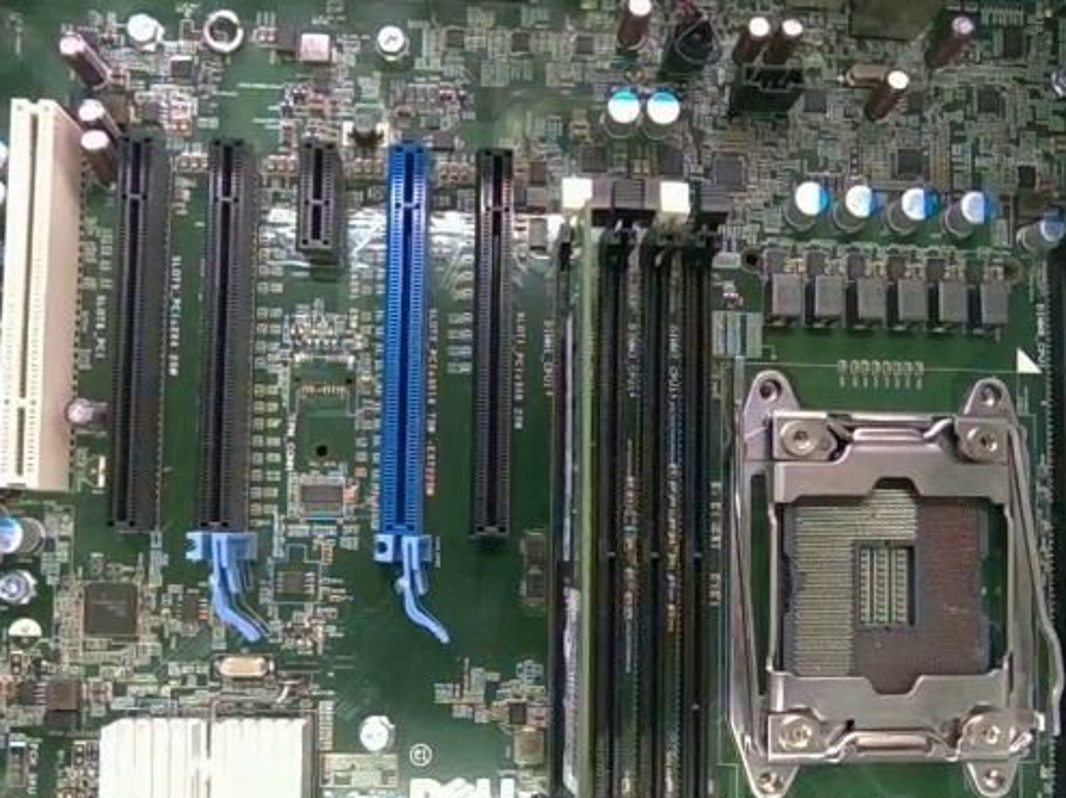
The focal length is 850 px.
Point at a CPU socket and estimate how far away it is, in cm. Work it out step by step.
Location: (885, 609)
Opposite edges: (893, 413), (893, 762)
Size in the image = 762 - 413 = 349 px
Actual size ≈ 8.4 cm
Depth = focal length · actual size / size in the image = 850 · 8.4 / 349 = 20.5 cm
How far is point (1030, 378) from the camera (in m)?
0.214
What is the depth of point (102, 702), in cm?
19.6
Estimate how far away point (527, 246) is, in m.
0.207
